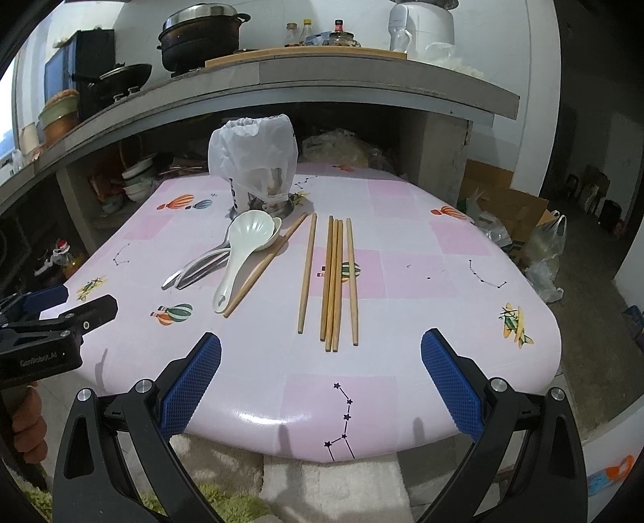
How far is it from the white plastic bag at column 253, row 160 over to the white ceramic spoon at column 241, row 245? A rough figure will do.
About 12 cm.
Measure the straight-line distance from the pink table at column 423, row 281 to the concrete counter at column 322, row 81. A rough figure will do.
About 43 cm.
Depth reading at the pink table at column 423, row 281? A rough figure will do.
About 30 cm.
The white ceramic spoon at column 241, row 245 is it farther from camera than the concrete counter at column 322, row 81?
Nope.
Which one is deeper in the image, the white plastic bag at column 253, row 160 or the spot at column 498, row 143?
The spot at column 498, row 143.
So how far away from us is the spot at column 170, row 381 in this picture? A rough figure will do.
About 7 cm.
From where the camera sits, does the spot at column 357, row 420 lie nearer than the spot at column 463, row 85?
Yep.
